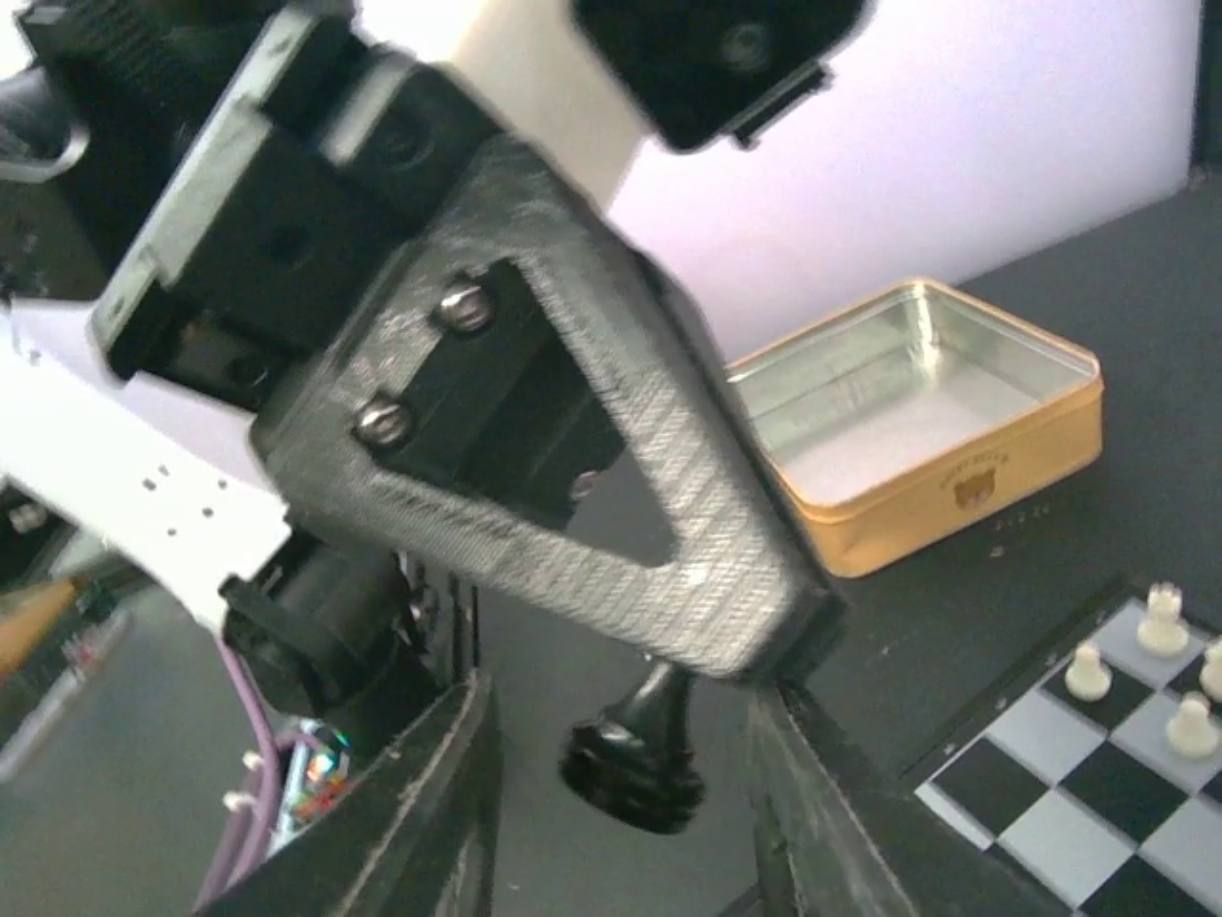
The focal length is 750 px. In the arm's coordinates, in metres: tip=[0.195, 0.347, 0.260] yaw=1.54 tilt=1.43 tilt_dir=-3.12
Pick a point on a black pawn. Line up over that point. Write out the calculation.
Black pawn: at (625, 763)
Where the gripper would land: (625, 720)
Offset right in the picture ≈ 0.000 m
Offset up in the picture ≈ -0.006 m
Picture right, in the arm's axes = (cos(yaw), sin(yaw)) = (cos(1.54), sin(1.54)) = (0.031, 1.000)
Picture up, in the arm's axes = (-sin(yaw), cos(yaw)) = (-1.000, 0.031)
Move = offset right · picture right + offset up · picture up = 0.000 · (0.031, 1.000) + (-0.006) · (-1.000, 0.031) = (0.006, 0.000) m
New position = tip + move = (0.195, 0.347) + (0.006, 0.000) = (0.201, 0.347) m
Length of the move = √(0.006² + 0.000²) = 0.006 m
Lined up already (within 0.02 m)? 0.006 < 0.02, so yes
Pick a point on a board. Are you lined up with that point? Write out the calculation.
Board: at (1072, 791)
Where the gripper would land: (625, 720)
Offset right in the picture ≈ 0.101 m
Offset up in the picture ≈ 0.104 m, ignoring height (the point only appears below the landing spot because of the viewpoint)
Picture right, in the arm's axes = (cos(yaw), sin(yaw)) = (cos(1.54), sin(1.54)) = (0.031, 1.000)
Picture up, in the arm's axes = (-sin(yaw), cos(yaw)) = (-1.000, 0.031)
Move = offset right · picture right + offset up · picture up = 0.101 · (0.031, 1.000) + 0.104 · (-1.000, 0.031) = (-0.101, 0.104) m
New position = tip + move = (0.195, 0.347) + (-0.101, 0.104) = (0.094, 0.451) m
Length of the move = √((-0.101)² + 0.104²) = 0.145 m
Lined up (within 0.02 m)? 0.145 ≥ 0.02, so no
